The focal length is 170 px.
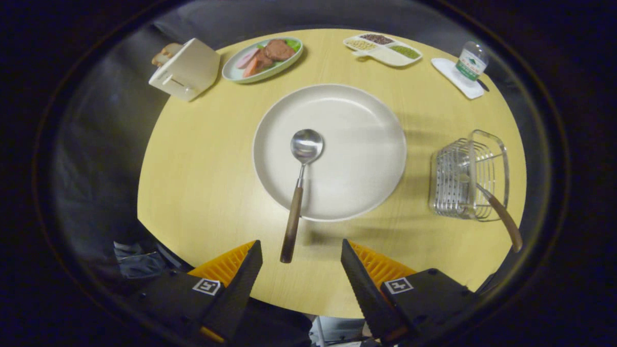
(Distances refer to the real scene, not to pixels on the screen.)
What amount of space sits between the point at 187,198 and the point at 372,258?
13.72 inches

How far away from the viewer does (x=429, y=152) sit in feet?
0.675

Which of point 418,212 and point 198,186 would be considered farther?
point 198,186

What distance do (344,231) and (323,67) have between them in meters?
0.350

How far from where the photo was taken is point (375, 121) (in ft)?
0.746

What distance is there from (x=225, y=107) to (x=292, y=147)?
8.61 inches

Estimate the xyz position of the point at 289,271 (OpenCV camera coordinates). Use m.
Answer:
(-0.029, 0.176, 0.219)

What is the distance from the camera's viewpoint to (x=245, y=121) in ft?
0.949

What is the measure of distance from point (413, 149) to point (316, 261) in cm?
23.9

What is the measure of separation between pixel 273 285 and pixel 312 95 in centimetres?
37.1

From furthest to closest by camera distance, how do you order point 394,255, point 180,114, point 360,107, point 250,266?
point 180,114, point 360,107, point 394,255, point 250,266

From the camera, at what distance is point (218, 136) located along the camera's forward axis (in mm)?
297

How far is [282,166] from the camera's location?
24.1cm

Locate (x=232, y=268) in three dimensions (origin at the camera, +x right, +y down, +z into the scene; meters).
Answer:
(-0.053, 0.075, 0.090)

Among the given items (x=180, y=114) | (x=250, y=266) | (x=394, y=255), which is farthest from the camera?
(x=180, y=114)

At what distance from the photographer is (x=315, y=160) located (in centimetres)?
24.0

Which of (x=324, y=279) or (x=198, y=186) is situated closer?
(x=324, y=279)

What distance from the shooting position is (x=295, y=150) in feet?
0.777

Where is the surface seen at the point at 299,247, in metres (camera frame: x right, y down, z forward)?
(-0.014, 0.124, 0.224)

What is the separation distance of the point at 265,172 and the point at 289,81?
0.221 m

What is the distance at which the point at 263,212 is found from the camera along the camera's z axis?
0.240 metres

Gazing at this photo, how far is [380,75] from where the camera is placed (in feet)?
0.825

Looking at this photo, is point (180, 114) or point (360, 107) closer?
point (360, 107)
